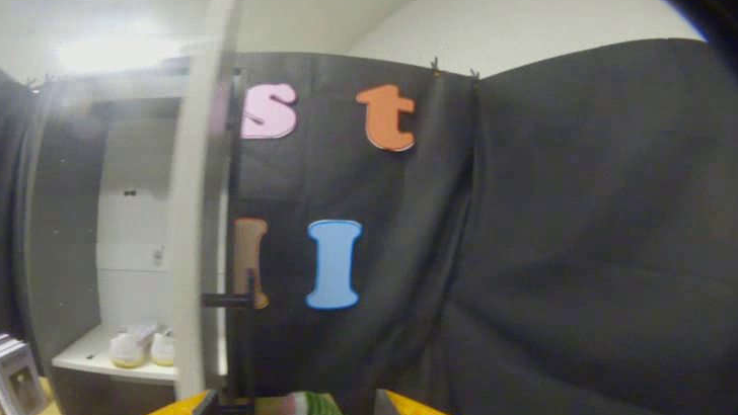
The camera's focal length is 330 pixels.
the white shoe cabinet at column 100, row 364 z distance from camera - 14.8 inches
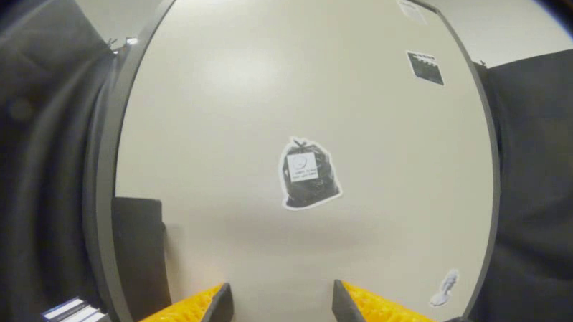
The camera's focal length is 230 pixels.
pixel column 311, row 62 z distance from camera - 7.2 inches
